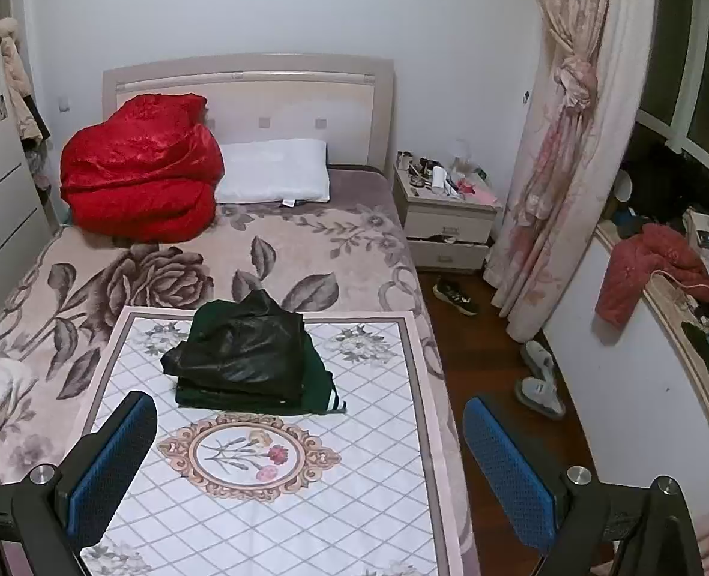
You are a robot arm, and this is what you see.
Query: From where this photo was taken, how far away is the spot at <520, 275>, in centimetres? Leave out the unit.
Result: 158.4
Query: From where this photo was taken, how far away is the spot at <449, 487>, in centimetres? Leave out the unit.
Result: 68.7
Query: From where this photo was taken, how far away is the spot at <403, 458>, in centimetres? Leave out the unit.
Result: 74.2
Query: From where this photo was taken, how far away is the spot at <30, 80>, in centimetres? Leave out the unit.
Result: 119.3
Query: From where this photo was taken, how far away is the spot at <514, 218>, in centimetres? Leave out the unit.
Result: 153.7
